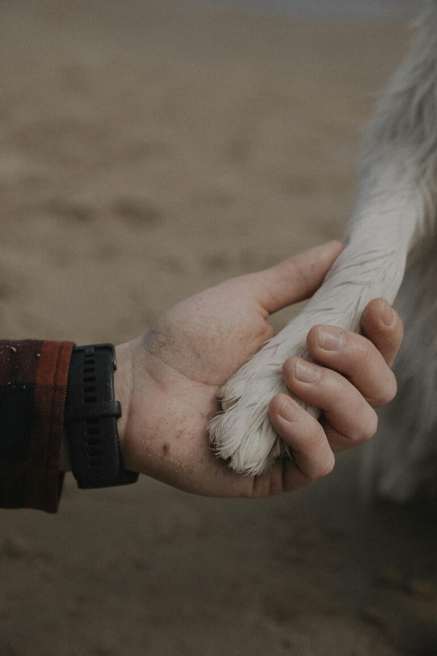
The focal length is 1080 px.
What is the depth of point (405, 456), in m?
0.65
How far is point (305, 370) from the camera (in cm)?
50.1
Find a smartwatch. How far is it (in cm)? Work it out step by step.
Pixel: (94, 418)
Endpoints: (89, 345), (100, 487)
Size in pixels = √((100 − 89)² + (487 − 345)²) = 142 px
Actual size ≈ 6.9 cm
Distance from the camera = focal length × actual size / size in pixels = 1080 × 6.9 / 142 = 52.5 cm
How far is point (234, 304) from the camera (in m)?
0.56
